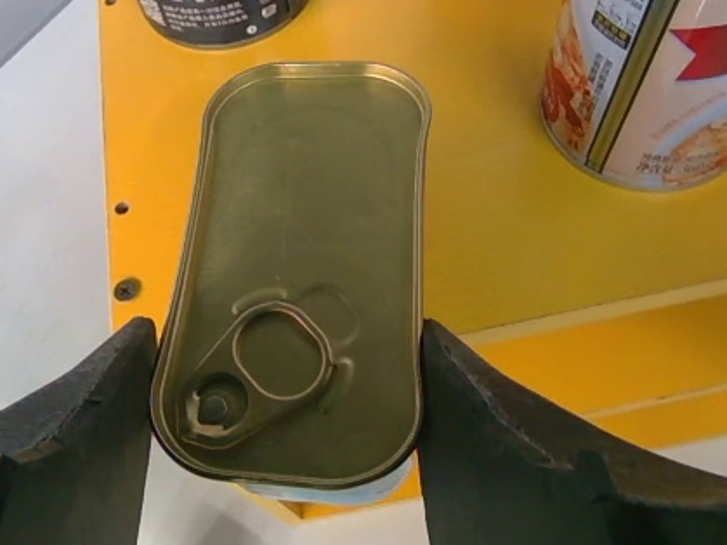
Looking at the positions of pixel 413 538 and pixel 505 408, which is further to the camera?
pixel 413 538

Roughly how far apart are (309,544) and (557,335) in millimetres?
259

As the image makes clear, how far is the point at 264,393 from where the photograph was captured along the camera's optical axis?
0.425 ft

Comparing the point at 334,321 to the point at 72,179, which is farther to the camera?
the point at 72,179

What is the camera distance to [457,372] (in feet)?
0.367

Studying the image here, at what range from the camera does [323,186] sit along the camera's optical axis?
0.494ft

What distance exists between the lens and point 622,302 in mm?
202

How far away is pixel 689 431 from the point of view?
1.700ft

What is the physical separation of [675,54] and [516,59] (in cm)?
8.1

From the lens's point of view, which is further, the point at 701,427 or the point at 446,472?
the point at 701,427

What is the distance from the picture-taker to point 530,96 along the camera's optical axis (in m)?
0.233

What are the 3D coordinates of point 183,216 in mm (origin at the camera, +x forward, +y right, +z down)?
(220, -60, -19)

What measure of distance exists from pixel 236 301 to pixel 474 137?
11.9 cm

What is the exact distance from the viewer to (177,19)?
9.34 inches

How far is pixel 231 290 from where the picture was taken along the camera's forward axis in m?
0.140

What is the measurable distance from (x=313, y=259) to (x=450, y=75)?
124 millimetres

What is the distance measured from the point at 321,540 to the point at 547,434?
454 millimetres

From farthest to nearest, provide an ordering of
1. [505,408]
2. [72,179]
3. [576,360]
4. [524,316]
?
[72,179]
[576,360]
[524,316]
[505,408]

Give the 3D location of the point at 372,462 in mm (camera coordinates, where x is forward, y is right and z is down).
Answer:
(126, 1, 35)

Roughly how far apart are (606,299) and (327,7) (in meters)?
0.148

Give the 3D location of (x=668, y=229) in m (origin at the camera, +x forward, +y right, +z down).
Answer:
(0.210, 0.090, -0.013)

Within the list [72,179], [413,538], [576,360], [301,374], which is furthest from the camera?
[72,179]

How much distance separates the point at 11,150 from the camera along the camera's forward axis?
672mm
